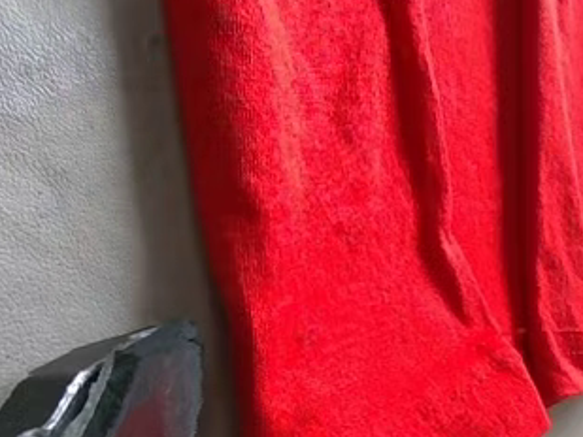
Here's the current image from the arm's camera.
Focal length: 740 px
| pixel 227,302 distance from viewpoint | 10.7 cm. |
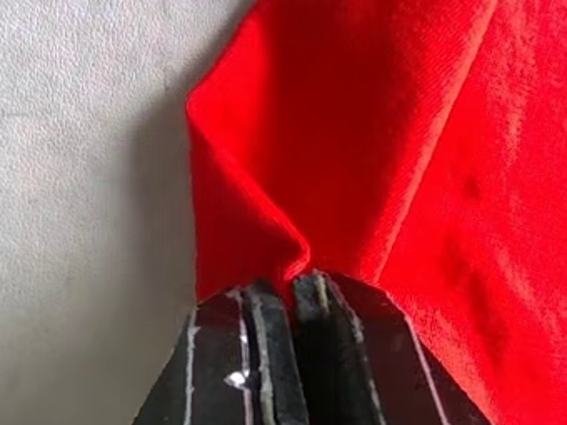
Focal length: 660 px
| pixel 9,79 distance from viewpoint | 10.1 cm. |
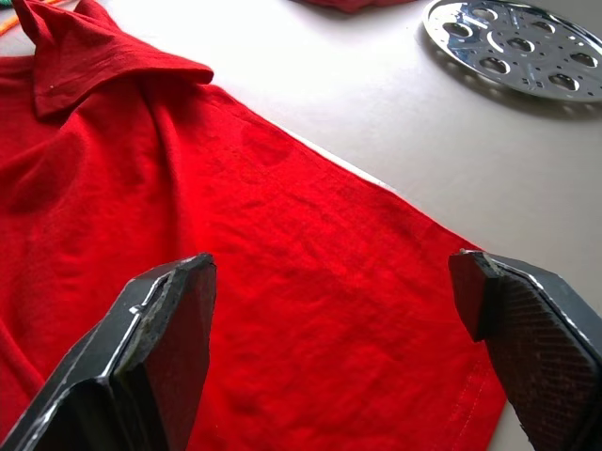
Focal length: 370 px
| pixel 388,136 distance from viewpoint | 27.8 cm. |
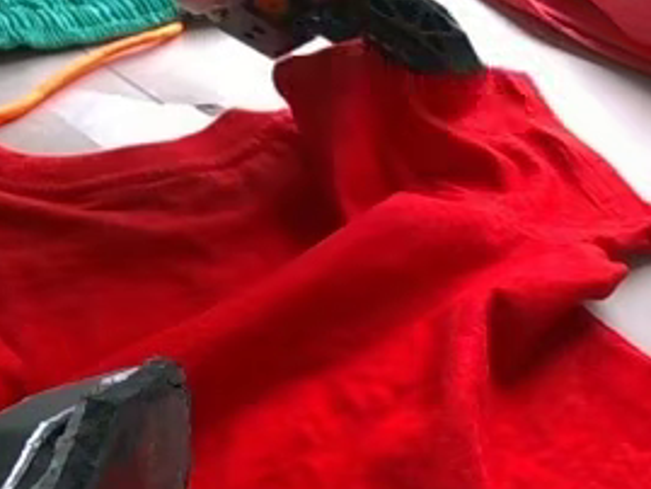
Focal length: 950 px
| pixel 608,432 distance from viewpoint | 28.1 cm. |
